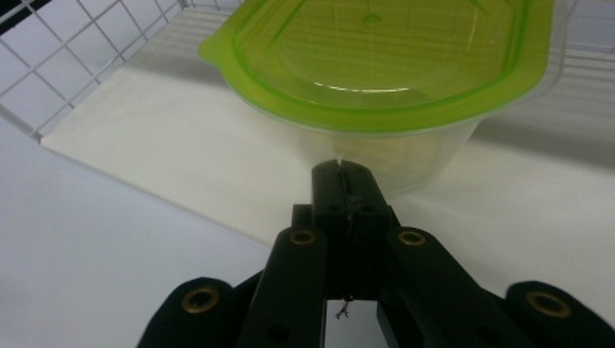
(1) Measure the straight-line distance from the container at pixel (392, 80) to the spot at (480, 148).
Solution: 0.06 m
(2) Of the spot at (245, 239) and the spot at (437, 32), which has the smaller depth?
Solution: the spot at (245, 239)
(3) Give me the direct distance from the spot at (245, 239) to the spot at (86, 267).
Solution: 0.08 m
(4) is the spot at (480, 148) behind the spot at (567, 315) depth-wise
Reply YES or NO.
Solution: YES
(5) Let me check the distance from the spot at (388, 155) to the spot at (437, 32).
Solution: 0.10 m
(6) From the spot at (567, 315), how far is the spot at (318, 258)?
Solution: 0.04 m
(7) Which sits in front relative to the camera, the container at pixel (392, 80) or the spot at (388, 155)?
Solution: the spot at (388, 155)
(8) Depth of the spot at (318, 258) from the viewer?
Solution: 0.06 m
